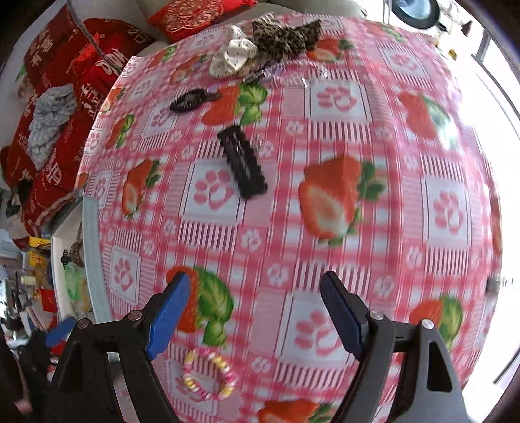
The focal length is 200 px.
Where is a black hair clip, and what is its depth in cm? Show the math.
Pixel: (239, 152)
Edges: (231, 166), (255, 156)
Apparent span = √((255 - 231)² + (166 - 156)²) = 26 px
Actual span ≈ 2.6 cm
Depth = focal length × actual span / apparent span = 200 × 2.6 / 26 = 20.0 cm
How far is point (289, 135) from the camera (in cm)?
19.4
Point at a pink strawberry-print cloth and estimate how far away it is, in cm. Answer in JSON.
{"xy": [419, 252], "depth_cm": 13.5}
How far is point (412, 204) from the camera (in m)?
0.14
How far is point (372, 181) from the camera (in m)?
0.16
